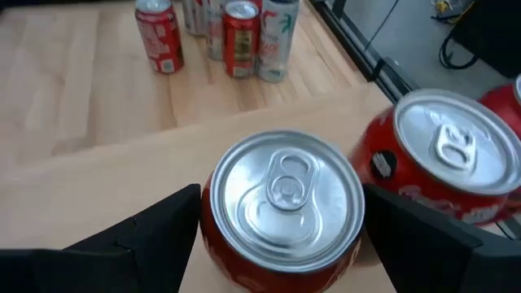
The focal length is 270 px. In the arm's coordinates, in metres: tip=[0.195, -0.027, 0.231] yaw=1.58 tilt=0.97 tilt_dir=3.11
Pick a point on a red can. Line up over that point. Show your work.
Red can: pixel (284, 203)
Going straight down, the gripper lands at: (284, 193)
Error right in the image ≈ -0.003 m
Error up in the image ≈ -0.011 m
Image right, in the arm's axes = (cos(yaw), sin(yaw)) = (cos(1.58), sin(1.58)) = (-0.009, 1.000)
Image up, in the arm's axes = (-sin(yaw), cos(yaw)) = (-1.000, -0.009)
Move = error right × image right + error up × image up = -0.003 × (-0.009, 1.000) + (-0.011) × (-1.000, -0.009) = (0.011, -0.003) m
Goal = tip + move = (0.195, -0.027) + (0.011, -0.003) = (0.206, -0.030) m
Distance to move = √(0.011² + (-0.003)²) = 0.011 m
Lined up to begin with (within 0.02 m)? 0.011 < 0.02, so yes
